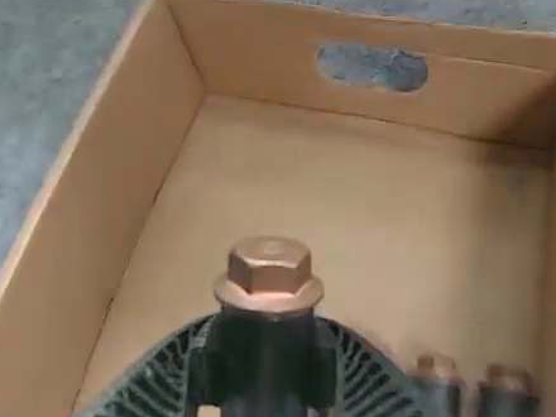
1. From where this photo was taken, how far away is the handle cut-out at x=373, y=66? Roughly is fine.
0.31 m.
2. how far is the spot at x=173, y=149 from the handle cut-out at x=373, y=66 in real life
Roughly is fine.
0.12 m.
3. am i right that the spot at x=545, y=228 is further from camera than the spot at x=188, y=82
No.
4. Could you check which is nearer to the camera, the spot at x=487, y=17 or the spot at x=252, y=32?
The spot at x=252, y=32.
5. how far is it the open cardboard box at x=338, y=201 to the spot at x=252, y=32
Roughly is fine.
0.09 m.
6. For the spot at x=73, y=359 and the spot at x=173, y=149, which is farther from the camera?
The spot at x=173, y=149.
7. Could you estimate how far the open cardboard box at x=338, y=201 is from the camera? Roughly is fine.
0.27 m.
